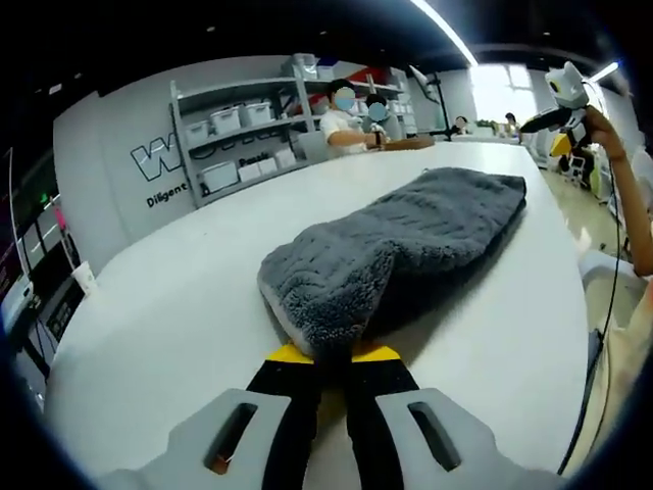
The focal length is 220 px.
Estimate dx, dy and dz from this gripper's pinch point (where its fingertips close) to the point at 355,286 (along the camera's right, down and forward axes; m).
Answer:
(0.015, -0.030, -0.019)

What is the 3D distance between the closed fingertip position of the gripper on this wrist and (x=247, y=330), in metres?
0.073

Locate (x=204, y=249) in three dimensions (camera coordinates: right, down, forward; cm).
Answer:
(-23.3, 0.9, 35.3)

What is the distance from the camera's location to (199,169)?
2160mm

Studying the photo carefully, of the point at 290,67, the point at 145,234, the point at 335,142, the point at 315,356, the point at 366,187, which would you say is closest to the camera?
the point at 315,356

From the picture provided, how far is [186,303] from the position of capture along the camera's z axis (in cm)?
20.4

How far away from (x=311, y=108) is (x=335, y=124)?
181.9 centimetres

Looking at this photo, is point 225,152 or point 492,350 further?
point 225,152

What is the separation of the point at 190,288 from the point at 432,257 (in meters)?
0.272

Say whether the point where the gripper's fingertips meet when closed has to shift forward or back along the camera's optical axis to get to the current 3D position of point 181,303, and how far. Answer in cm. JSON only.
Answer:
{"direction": "forward", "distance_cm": 8.2}

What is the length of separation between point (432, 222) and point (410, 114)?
5.140 metres

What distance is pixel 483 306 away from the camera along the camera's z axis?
0.393 feet

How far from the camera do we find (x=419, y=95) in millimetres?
4349

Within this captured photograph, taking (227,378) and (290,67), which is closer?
(227,378)

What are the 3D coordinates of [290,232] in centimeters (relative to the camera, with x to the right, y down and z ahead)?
(-6.0, -1.9, 32.4)

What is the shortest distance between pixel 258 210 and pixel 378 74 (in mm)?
5305

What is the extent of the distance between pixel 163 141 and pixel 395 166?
8.568 feet

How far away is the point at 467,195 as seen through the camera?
212 mm

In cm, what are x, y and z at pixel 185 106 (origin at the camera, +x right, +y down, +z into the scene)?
(-158.4, -151.0, 159.8)

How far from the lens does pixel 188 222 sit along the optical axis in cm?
67.8

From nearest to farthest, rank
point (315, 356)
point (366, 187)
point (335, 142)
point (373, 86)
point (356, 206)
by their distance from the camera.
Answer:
point (315, 356)
point (356, 206)
point (366, 187)
point (335, 142)
point (373, 86)

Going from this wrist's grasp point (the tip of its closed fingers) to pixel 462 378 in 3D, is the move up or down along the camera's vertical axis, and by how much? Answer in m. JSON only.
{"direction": "down", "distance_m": 0.021}

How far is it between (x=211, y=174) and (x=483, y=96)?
6.212m

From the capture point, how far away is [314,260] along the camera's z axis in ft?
0.477

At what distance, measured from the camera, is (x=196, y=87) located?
1786 mm

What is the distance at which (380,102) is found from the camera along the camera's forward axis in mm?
1744
